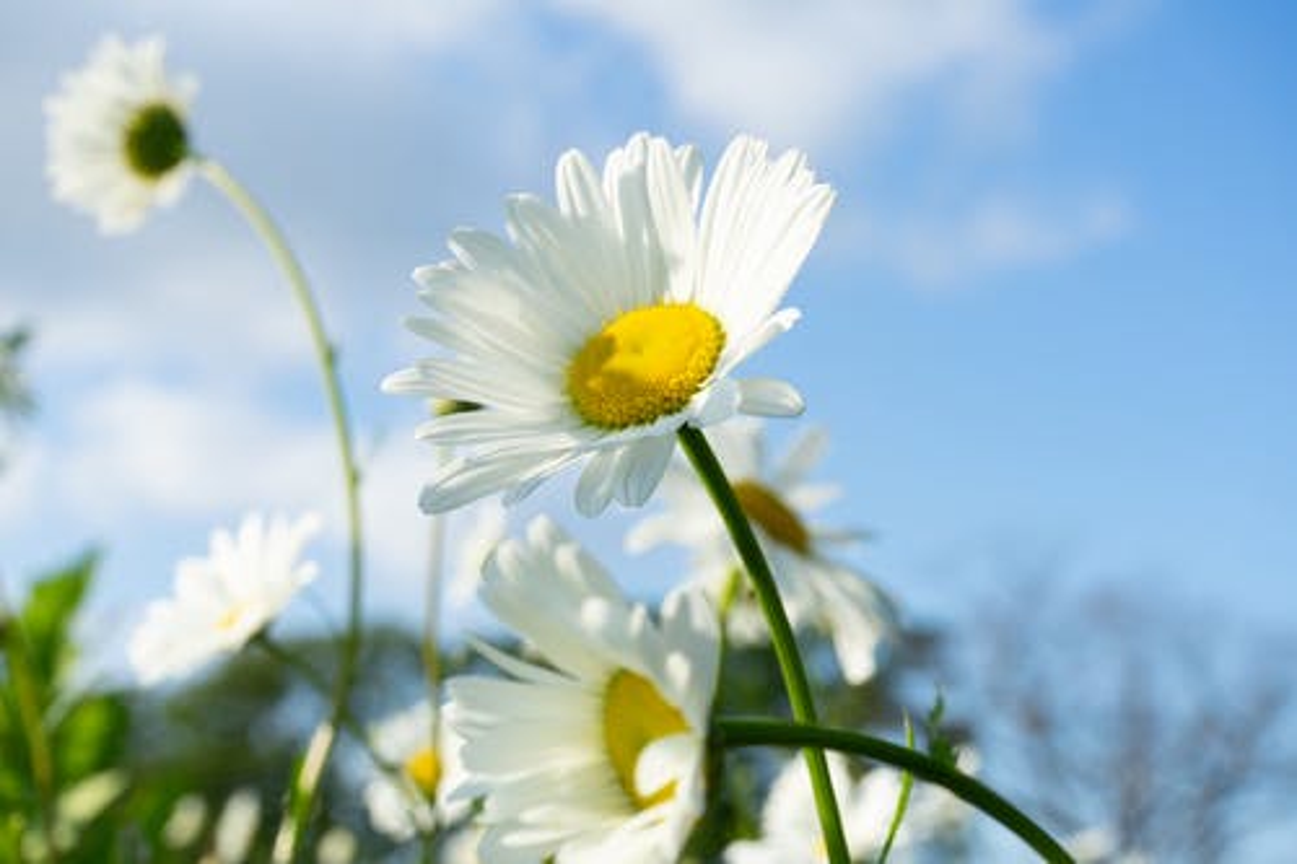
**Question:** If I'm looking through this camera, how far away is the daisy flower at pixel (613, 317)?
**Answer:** About 29.3 centimetres from the camera.

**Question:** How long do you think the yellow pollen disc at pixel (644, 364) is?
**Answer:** I'd put the yellow pollen disc at pixel (644, 364) at 1.9 centimetres.

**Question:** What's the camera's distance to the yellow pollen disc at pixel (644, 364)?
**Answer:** The yellow pollen disc at pixel (644, 364) sits about 28.8 centimetres away.

